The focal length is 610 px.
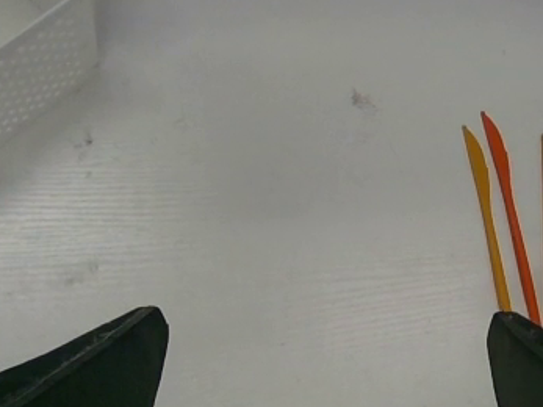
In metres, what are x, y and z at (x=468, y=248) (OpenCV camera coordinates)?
(0.149, 0.033, 0.448)

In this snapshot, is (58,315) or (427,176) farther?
(427,176)

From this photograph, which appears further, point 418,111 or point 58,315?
point 418,111

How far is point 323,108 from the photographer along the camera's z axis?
0.453 m

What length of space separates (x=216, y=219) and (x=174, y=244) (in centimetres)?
3.2

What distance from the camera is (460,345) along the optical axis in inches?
16.82

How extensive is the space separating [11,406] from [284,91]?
1.247ft

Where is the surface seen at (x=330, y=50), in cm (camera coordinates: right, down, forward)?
(4.6, -11.4, 46.6)

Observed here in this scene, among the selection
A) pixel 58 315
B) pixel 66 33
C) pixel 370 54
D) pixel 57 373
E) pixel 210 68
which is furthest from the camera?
pixel 370 54

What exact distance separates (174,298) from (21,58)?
0.162 meters

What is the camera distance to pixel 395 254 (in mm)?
435

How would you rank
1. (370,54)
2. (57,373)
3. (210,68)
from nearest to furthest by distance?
(57,373) → (210,68) → (370,54)

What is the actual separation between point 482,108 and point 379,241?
0.480ft

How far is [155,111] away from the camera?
16.82 inches

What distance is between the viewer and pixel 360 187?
44.3cm

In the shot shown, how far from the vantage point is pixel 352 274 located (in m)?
0.425

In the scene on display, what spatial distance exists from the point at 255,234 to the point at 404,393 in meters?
0.151

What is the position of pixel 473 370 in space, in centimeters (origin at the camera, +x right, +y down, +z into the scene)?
(14.7, 12.1, 42.4)

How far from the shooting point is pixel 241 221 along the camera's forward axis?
0.419 metres

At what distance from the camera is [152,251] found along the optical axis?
40.3 centimetres

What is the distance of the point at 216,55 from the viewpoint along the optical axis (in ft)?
1.465

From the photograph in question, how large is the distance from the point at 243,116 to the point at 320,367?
18.1 cm

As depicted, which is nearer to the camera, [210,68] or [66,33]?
[66,33]
